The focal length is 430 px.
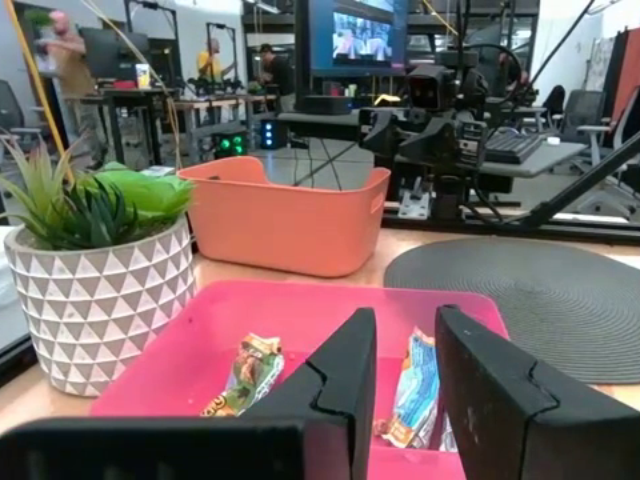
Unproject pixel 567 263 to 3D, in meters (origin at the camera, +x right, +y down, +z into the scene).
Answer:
(0.362, 0.034, 0.598)

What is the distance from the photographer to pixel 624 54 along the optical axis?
4145mm

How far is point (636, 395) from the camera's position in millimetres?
337

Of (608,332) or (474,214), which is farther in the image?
(474,214)

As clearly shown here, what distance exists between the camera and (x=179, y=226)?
0.369 metres

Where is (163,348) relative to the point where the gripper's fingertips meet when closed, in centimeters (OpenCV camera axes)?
(-12.7, 5.4, 19.7)

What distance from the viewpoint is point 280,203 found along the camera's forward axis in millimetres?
539

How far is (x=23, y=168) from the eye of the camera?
322mm

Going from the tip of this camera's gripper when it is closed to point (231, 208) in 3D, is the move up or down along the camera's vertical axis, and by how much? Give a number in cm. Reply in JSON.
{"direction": "up", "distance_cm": 6.1}

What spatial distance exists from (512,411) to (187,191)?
361mm

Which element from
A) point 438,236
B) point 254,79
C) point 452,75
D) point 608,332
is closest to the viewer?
point 608,332

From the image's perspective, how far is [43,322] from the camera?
34.1 centimetres

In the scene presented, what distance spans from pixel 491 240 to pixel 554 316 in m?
0.250

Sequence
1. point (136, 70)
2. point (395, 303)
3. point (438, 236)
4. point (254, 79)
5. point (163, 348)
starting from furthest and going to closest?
1. point (254, 79)
2. point (136, 70)
3. point (438, 236)
4. point (395, 303)
5. point (163, 348)

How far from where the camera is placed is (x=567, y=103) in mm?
4825

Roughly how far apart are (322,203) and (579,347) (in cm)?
31.8

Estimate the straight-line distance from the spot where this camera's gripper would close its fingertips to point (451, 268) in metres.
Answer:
0.510

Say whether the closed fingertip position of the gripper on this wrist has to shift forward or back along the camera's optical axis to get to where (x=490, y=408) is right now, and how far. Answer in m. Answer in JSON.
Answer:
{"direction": "back", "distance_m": 0.039}

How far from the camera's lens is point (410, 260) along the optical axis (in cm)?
61.8

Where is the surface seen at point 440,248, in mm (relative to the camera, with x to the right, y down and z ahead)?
(190, 14, 663)

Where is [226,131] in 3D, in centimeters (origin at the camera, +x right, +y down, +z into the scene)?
(-109.3, -127.9, 521.6)

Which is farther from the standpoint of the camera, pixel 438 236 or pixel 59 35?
pixel 59 35

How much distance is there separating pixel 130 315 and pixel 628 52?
5.333m

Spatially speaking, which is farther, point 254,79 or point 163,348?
point 254,79

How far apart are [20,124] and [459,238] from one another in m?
5.168

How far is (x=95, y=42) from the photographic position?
4.145m

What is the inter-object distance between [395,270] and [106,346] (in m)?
0.364
